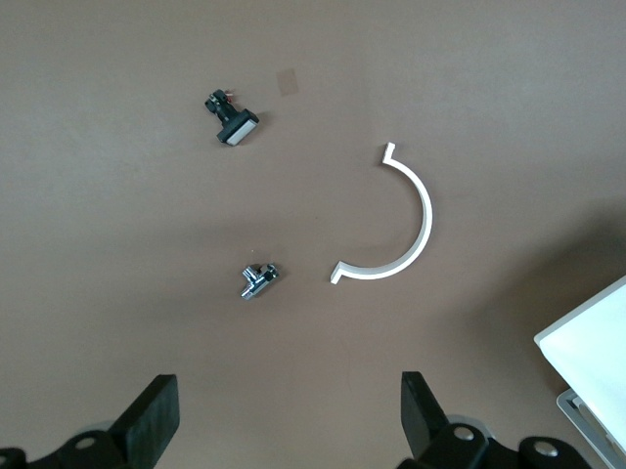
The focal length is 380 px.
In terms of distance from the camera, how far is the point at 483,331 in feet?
1.713

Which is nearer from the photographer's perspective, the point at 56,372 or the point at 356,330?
the point at 356,330

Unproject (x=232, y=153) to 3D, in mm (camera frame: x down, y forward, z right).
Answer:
(-111, 494, -109)

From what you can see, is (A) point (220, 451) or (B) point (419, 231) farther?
(A) point (220, 451)

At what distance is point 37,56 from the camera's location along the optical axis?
0.485m

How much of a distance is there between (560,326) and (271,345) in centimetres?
36.3

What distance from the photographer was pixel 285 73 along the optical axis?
18.37 inches

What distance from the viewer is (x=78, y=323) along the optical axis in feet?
1.871

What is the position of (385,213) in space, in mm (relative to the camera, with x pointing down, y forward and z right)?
(-33, 496, 91)

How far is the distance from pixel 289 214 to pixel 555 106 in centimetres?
35.1

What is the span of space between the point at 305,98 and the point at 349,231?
178mm

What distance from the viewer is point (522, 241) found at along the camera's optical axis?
0.490 meters

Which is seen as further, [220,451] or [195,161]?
[220,451]

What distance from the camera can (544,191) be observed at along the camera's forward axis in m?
0.473

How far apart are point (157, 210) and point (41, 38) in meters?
0.257

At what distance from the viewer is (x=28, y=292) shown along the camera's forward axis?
56.5cm

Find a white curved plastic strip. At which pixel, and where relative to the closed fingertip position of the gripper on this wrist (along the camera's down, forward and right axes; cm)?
[426,218], offset (-8.8, 30.9, 14.9)

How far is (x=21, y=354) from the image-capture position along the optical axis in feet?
1.937
